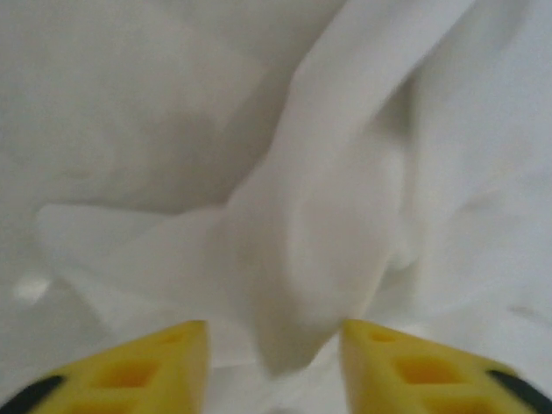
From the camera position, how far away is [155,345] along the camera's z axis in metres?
0.075

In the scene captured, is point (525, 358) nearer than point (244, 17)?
No

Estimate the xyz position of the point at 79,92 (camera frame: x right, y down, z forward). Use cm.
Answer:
(-7.6, -4.4, 13.0)

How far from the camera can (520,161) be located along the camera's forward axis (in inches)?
7.27

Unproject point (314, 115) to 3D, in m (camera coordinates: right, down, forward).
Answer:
(0.016, -0.038, 0.142)

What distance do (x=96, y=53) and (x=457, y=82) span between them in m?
0.159

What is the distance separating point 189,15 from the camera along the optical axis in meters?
0.135

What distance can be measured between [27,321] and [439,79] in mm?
210

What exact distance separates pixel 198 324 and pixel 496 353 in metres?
0.211

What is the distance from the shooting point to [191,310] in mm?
156

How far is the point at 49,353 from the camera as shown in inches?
5.70

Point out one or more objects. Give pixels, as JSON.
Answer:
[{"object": "t-shirt", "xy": [346, 190]}]

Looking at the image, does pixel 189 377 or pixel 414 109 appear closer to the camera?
pixel 189 377

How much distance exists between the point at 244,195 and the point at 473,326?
0.161 m

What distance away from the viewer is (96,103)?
0.435ft

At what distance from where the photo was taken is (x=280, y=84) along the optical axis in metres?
0.150

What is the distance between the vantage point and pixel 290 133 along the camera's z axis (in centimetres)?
14.4

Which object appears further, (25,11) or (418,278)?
(418,278)
